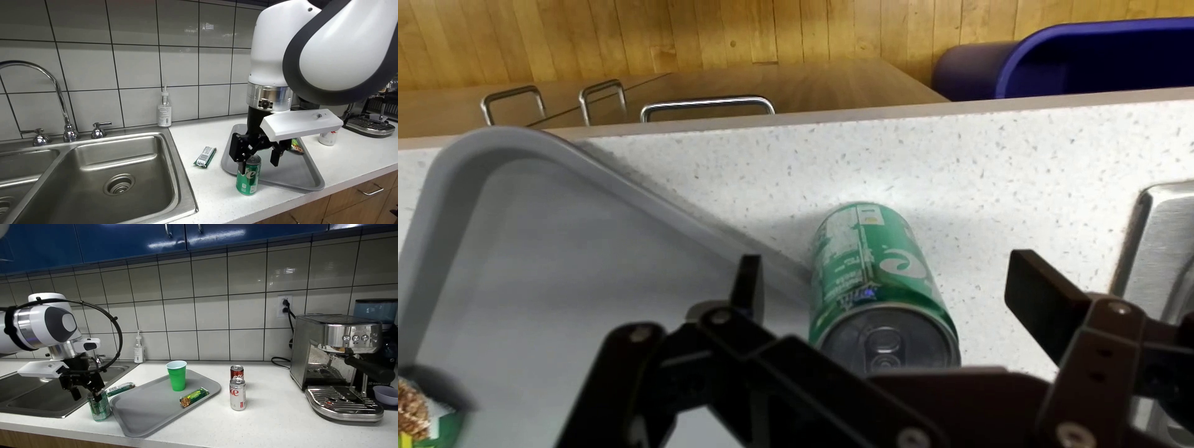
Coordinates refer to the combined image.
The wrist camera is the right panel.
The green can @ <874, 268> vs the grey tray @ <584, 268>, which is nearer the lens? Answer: green can
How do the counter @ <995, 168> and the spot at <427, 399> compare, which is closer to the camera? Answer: counter @ <995, 168>
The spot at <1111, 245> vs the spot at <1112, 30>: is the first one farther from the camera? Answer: No
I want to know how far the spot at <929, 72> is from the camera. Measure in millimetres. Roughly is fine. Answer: 1065
